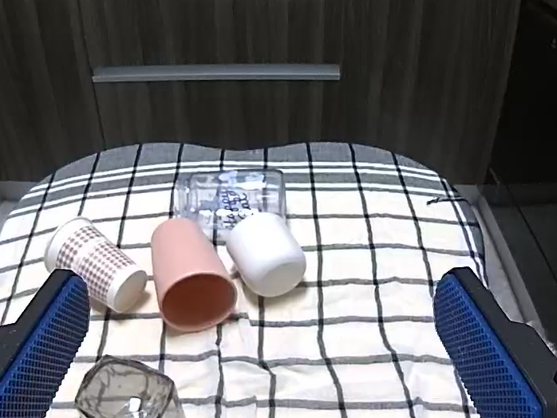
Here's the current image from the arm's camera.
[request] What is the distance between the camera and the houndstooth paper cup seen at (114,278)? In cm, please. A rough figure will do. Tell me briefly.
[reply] Roughly 44 cm from the viewpoint.
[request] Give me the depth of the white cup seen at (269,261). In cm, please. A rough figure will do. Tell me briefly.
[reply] The depth is 45 cm.
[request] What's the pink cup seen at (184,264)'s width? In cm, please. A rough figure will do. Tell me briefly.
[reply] Probably around 7 cm.
